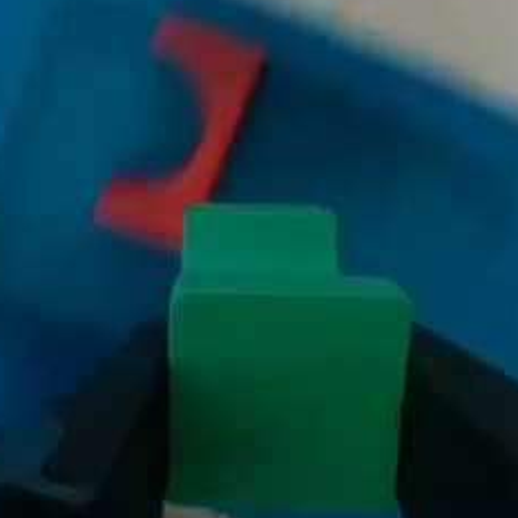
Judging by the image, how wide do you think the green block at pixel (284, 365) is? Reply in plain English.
Roughly 2.9 centimeters.
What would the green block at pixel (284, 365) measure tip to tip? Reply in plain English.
around 4.2 centimeters
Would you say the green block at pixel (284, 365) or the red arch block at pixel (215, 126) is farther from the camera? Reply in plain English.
The red arch block sits farther back.
